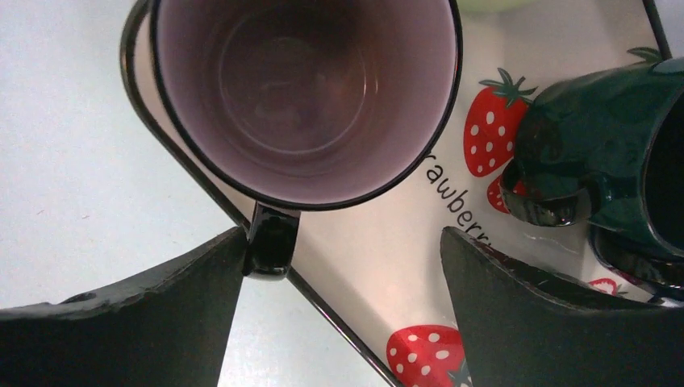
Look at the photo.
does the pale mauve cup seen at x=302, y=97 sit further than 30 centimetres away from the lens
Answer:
No.
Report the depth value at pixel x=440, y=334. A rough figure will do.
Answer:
24 centimetres.
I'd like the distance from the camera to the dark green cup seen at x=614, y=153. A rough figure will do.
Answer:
15 centimetres.
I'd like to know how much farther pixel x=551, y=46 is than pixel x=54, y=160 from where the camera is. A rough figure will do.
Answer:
5 centimetres.
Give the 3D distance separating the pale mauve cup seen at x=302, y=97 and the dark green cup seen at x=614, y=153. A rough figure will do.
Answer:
14 centimetres.
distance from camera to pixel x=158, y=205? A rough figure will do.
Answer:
18 centimetres.
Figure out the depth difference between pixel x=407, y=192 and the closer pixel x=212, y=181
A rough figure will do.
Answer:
3 centimetres.
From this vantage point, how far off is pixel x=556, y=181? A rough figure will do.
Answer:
19 centimetres.
